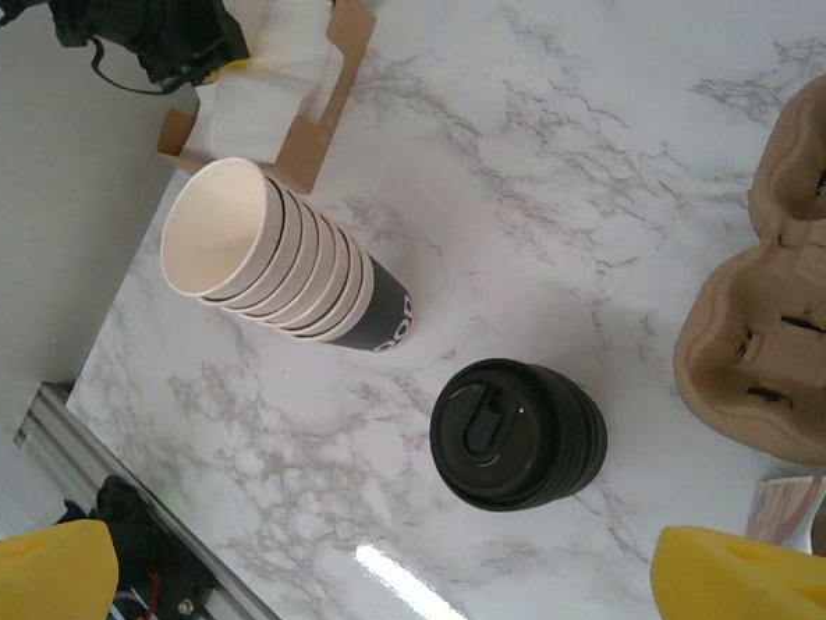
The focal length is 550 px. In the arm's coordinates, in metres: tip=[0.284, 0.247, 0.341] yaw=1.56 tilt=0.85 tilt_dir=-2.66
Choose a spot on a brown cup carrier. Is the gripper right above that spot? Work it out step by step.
Brown cup carrier: at (770, 321)
Going straight down, the gripper lands at: (615, 516)
Offset right in the image ≈ 0.103 m
Offset up in the image ≈ 0.111 m
Image right, in the arm's axes = (cos(yaw), sin(yaw)) = (cos(1.56), sin(1.56)) = (0.011, 1.000)
Image up, in the arm's axes = (-sin(yaw), cos(yaw)) = (-1.000, 0.011)
Move = offset right × image right + offset up × image up = 0.103 × (0.011, 1.000) + 0.111 × (-1.000, 0.011) = (-0.110, 0.104) m
Target = tip + move = (0.284, 0.247) + (-0.110, 0.104) = (0.174, 0.351) m
Distance to move = √((-0.110)² + 0.104²) = 0.151 m
Lined up (within 0.02 m)? 0.151 ≥ 0.02, so no
